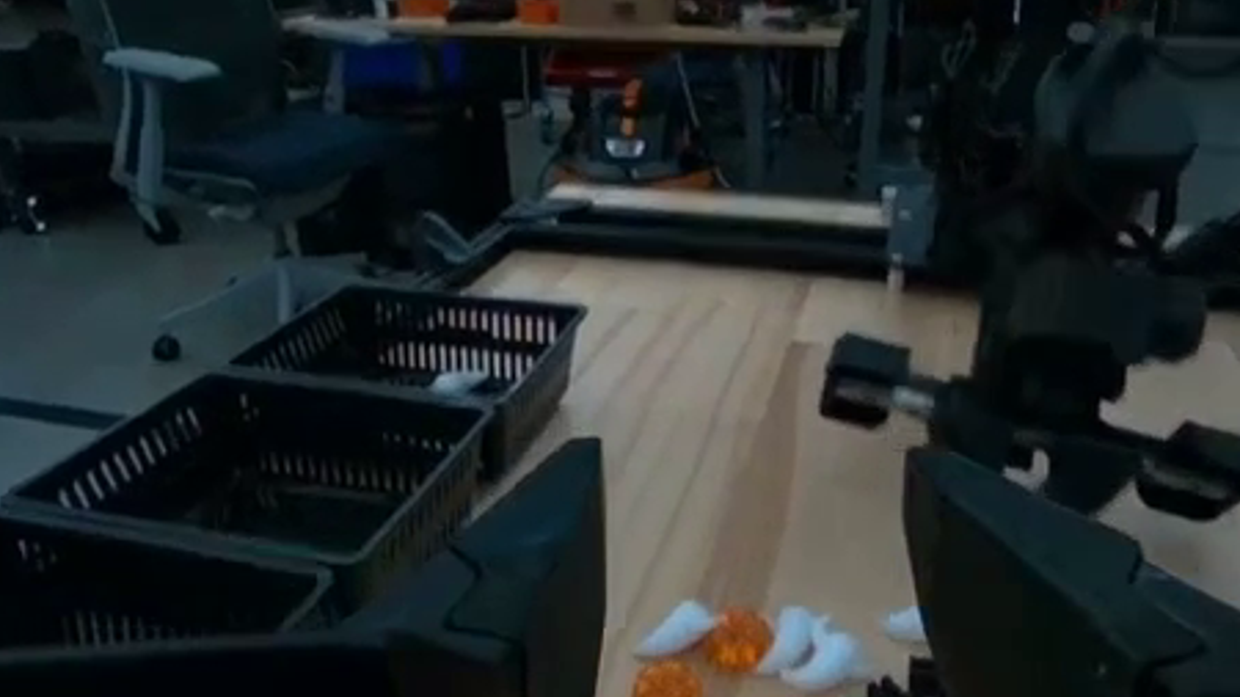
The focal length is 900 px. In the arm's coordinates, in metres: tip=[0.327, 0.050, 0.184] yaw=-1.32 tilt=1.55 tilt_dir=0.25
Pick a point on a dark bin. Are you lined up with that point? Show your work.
Dark bin: pixel (17, 582)
Spot straight below the gripper: below the picture
Gap right in the picture ≈ -0.268 m
Gap up in the picture ≈ 0.174 m
Picture right, in the arm's axes = (cos(yaw), sin(yaw)) = (cos(-1.32), sin(-1.32)) = (0.248, -0.969)
Picture up, in the arm's axes = (-sin(yaw), cos(yaw)) = (0.969, 0.248)
Move = gap right × picture right + gap up × picture up = -0.268 × (0.248, -0.969) + 0.174 × (0.969, 0.248) = (0.102, 0.303) m
New position = tip + move = (0.327, 0.050) + (0.102, 0.303) = (0.429, 0.353) m
Distance to move = √(0.102² + 0.303²) = 0.320 m
Lined up (within 0.02 m)? 0.320 ≥ 0.02, so no
